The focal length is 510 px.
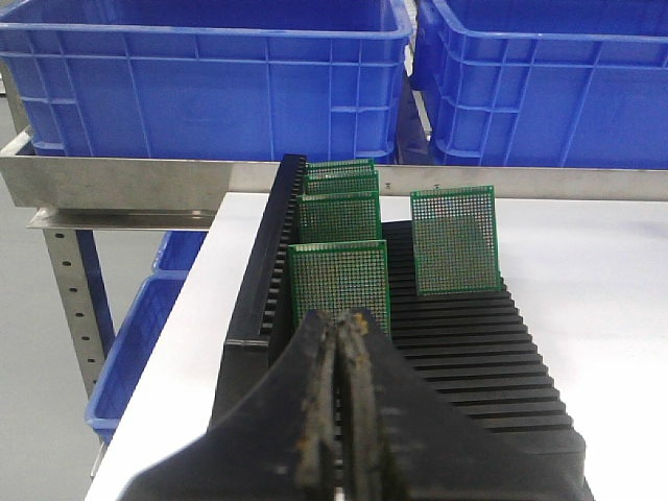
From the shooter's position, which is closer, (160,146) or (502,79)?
(502,79)

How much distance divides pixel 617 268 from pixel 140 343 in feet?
2.634

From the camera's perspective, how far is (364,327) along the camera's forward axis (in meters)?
0.112

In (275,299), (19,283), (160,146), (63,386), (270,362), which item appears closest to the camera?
(270,362)

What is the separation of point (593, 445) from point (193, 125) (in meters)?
0.467

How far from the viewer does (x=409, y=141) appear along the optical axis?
63.1 centimetres

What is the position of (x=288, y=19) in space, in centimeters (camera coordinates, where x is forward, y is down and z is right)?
(78.2, -31.6, -7.0)

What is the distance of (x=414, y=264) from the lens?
404 mm

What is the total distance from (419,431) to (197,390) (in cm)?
28.5

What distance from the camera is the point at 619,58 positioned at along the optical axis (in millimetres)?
517

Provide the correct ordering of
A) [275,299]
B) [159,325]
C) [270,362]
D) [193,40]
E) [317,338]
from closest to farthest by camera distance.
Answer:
[317,338], [270,362], [275,299], [193,40], [159,325]

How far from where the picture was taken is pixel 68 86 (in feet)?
1.746

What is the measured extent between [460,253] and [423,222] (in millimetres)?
35

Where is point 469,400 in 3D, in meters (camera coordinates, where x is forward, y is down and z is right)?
(0.283, 0.095, 0.074)

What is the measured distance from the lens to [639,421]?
1.028 ft

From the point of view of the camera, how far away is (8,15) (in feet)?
1.740

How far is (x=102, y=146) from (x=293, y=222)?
0.339 meters

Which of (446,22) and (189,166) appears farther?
(189,166)

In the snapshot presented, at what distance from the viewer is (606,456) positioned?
0.953 ft

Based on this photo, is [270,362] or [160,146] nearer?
[270,362]

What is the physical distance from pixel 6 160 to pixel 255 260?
435 mm

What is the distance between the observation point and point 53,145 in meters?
0.577

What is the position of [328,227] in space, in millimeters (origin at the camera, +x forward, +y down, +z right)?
(378, 0, -5)
